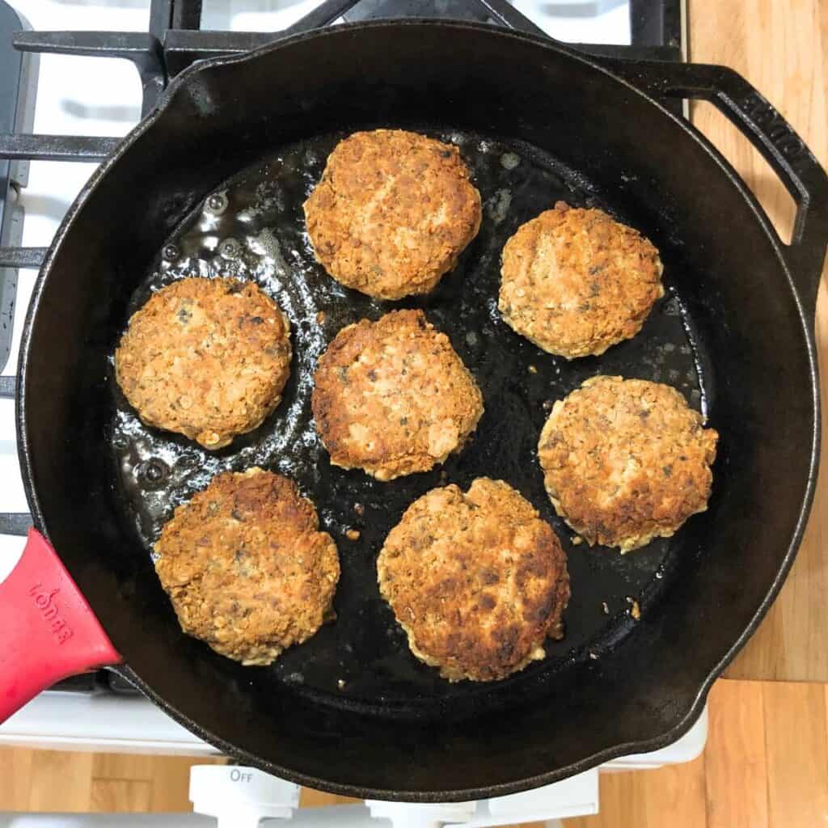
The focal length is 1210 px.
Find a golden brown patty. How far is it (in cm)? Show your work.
Position in the image: (475, 580)
Edges: (441, 488), (508, 674)
Size in pixels = sqrt((508 - 441)^2 + (674 - 488)^2) = 198 px
Real size ≈ 8.0 cm
Distance = focal length * real size / size in pixels = 1210 * 8.0 / 198 = 48.9 cm
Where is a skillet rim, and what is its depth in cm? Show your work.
Position in the image: (538, 779)
Edges: (172, 82), (682, 732)
Size in pixels = sqrt((682 - 172)^2 + (732 - 82)^2) = 826 px
Real size ≈ 31.7 cm
Distance = focal length * real size / size in pixels = 1210 * 31.7 / 826 = 46.4 cm
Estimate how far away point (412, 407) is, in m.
0.501
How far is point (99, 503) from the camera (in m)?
0.512
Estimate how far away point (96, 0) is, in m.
0.525
